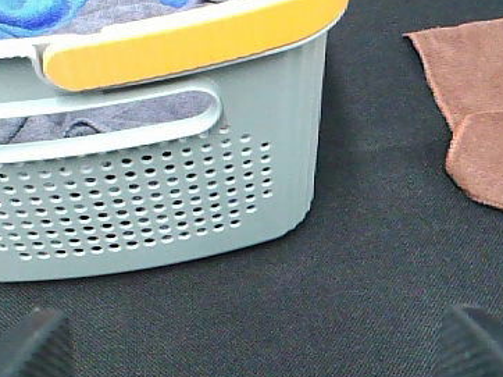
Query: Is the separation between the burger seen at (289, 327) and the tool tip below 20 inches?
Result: not in this picture
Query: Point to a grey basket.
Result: (129, 188)
